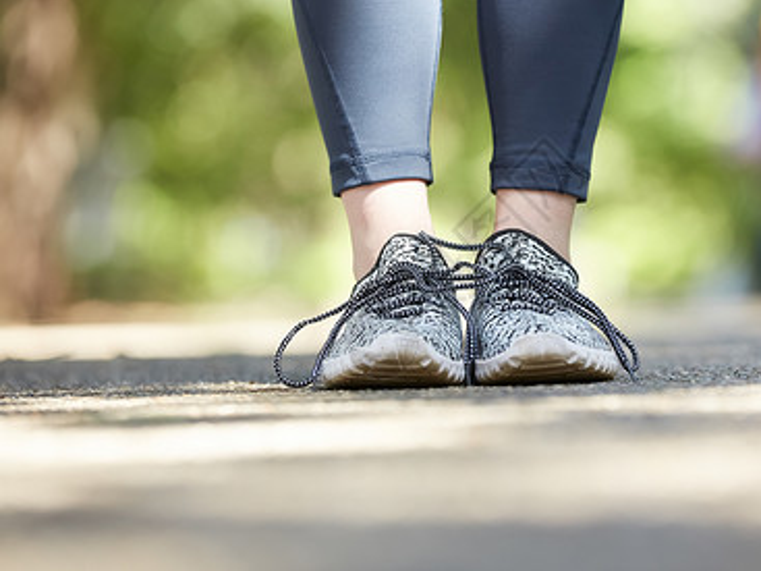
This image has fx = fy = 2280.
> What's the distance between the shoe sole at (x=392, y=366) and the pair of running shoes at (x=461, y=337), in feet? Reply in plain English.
Going straight from the shoe sole at (x=392, y=366) to the pair of running shoes at (x=461, y=337) covers 0.3 feet.
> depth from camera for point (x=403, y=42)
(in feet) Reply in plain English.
Looking through the camera, point (x=403, y=42) is about 5.6 feet away.
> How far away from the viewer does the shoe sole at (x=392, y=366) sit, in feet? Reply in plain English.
Judging by eye, the shoe sole at (x=392, y=366) is 5.1 feet from the camera.
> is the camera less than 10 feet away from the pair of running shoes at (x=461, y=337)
Yes
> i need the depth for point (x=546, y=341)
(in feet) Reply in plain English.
Relative to the camera, point (x=546, y=341) sits at a depth of 5.2 feet.
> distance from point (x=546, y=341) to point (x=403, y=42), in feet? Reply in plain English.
The distance of point (x=546, y=341) from point (x=403, y=42) is about 0.9 feet.
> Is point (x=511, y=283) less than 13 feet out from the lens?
Yes
